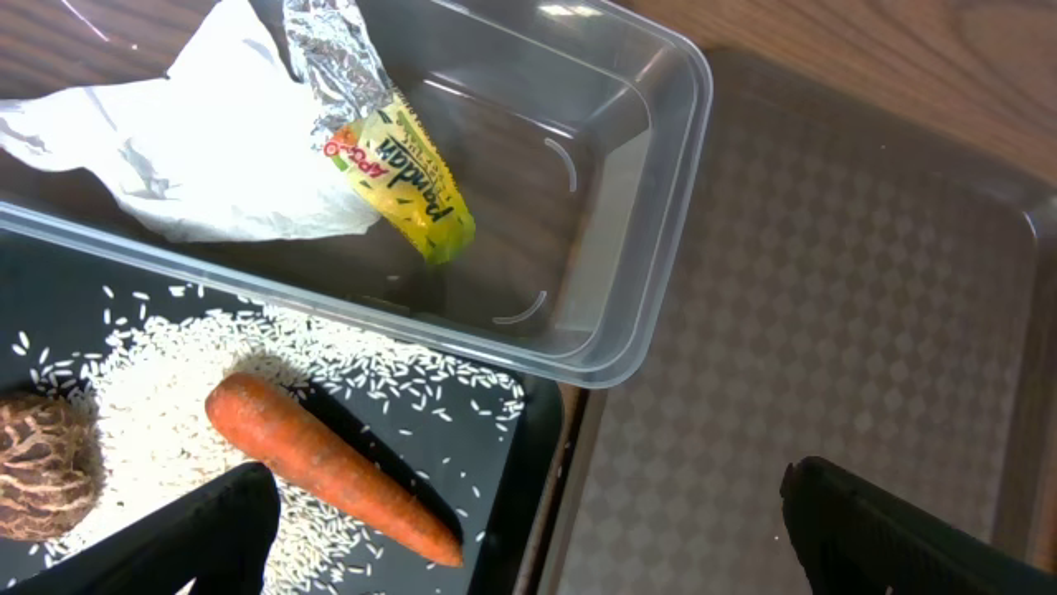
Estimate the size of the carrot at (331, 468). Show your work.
Physical size ≈ 13.2 cm
Edge pixels: (214, 390), (462, 555)
Apparent size = √((462 - 214)² + (555 - 390)²) = 298 px
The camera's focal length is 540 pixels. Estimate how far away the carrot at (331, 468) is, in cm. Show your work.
Distance = focal length · physical size / apparent size = 540 · 13.2 / 298 = 23.9 cm
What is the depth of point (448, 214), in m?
0.232
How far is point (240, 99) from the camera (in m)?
0.235
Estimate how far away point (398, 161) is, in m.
0.233
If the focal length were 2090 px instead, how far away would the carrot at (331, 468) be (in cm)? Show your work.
Distance = focal length · physical size / apparent size = 2090 · 13.2 / 298 = 92.6 cm
